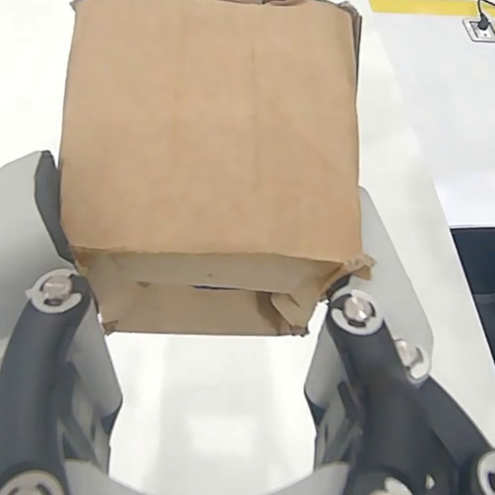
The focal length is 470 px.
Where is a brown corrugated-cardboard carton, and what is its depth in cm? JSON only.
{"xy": [212, 121], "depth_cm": 11.3}
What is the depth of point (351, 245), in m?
0.11
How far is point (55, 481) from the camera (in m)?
0.06
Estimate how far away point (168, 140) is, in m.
0.11
